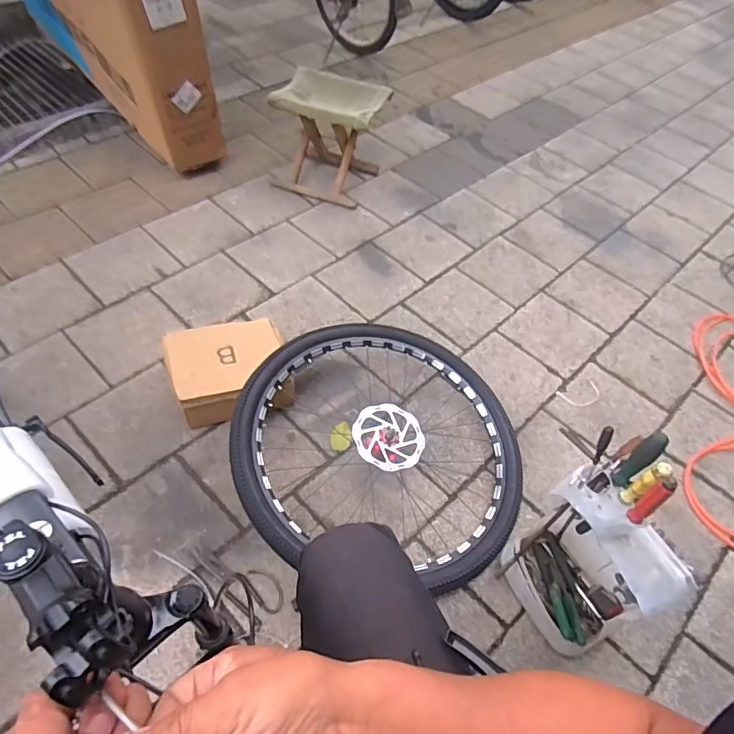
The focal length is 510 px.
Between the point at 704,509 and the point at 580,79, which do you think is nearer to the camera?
the point at 704,509

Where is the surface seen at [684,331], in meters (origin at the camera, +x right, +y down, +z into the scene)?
(0.934, -0.101, 1.502)

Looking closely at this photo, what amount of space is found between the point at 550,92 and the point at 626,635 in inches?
89.56

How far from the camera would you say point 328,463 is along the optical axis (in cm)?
111.0

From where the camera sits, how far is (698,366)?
56.35 inches

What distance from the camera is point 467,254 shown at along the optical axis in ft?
5.410

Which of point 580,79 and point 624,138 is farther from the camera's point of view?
point 580,79

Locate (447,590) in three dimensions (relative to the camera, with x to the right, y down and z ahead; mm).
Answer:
(158, 443, 971)

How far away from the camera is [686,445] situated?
127.1 centimetres

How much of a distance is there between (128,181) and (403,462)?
4.430 feet

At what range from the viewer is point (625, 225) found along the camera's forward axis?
1.824m

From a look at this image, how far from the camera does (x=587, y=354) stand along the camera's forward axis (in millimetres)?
1444

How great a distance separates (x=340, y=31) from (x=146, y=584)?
8.046 ft

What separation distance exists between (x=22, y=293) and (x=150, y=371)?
47.3 centimetres

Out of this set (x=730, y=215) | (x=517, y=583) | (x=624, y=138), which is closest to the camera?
(x=517, y=583)

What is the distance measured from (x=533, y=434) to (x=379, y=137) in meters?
1.333

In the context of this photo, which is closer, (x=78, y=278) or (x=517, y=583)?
(x=517, y=583)

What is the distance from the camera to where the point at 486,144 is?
82.74 inches

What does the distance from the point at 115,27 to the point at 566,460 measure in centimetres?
162.7

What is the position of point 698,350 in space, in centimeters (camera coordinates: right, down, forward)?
(94.3, -4.3, 144.8)

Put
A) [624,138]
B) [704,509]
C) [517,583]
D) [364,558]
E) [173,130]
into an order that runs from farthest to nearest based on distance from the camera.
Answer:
1. [624,138]
2. [173,130]
3. [704,509]
4. [517,583]
5. [364,558]

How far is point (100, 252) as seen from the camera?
1.498m

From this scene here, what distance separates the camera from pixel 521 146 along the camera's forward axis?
2123mm
